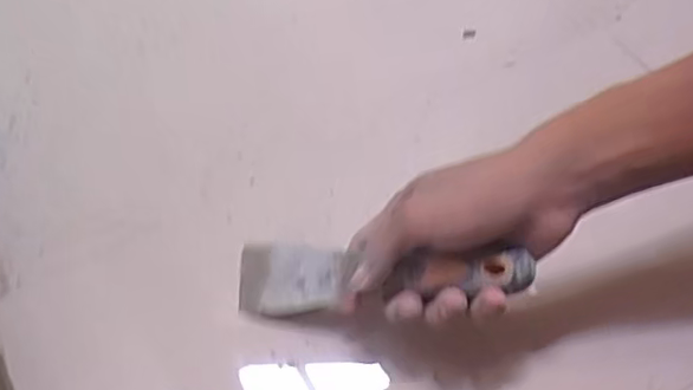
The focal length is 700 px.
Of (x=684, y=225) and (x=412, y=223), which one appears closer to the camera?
(x=412, y=223)

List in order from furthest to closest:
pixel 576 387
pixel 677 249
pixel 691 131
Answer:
pixel 677 249, pixel 576 387, pixel 691 131

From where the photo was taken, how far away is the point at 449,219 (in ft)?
1.25

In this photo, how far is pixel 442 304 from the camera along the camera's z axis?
400mm

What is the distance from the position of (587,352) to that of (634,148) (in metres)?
0.16

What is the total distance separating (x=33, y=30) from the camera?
739 millimetres

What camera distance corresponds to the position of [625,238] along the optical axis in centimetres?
50.7

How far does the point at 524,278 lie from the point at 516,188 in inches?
2.03

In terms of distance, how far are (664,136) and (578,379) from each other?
17.2 cm

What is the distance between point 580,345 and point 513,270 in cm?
11.4

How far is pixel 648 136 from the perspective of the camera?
0.37m

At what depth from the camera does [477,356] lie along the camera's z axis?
1.495 feet

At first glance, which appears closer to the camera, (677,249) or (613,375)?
(613,375)

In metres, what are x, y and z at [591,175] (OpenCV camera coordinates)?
(0.131, -0.010, 0.374)

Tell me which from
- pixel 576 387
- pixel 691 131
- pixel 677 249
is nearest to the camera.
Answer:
pixel 691 131

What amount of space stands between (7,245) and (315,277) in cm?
24.3

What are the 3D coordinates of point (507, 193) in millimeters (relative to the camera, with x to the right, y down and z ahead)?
(86, -1, 375)

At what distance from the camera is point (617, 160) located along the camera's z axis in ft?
1.22

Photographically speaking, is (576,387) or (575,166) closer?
(575,166)

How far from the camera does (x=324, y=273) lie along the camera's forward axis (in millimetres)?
459

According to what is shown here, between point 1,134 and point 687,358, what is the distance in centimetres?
55.5

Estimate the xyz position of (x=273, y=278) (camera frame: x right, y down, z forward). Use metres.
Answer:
(-0.049, 0.056, 0.474)

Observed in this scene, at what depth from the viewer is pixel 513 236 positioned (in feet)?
1.27
